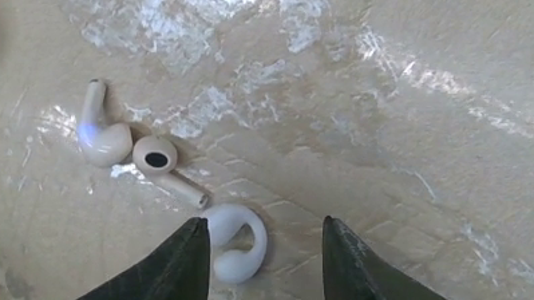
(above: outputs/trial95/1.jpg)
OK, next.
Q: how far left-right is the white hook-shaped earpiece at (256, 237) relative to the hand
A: Left 0.3 cm
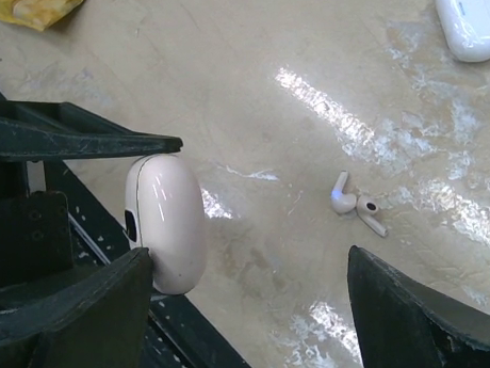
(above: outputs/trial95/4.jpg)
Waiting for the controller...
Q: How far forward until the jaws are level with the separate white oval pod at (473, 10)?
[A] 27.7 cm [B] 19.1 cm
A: [B] 19.1 cm
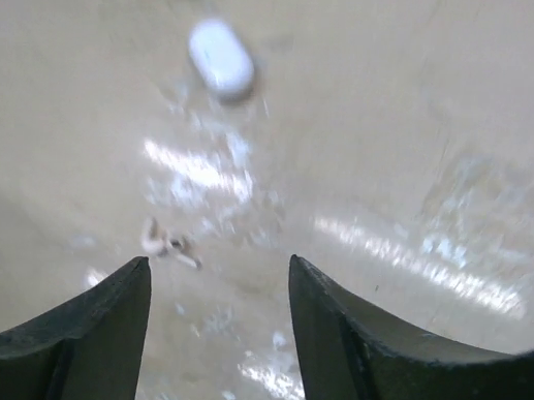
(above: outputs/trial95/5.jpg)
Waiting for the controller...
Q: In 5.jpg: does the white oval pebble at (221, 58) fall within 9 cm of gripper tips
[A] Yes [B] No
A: [B] No
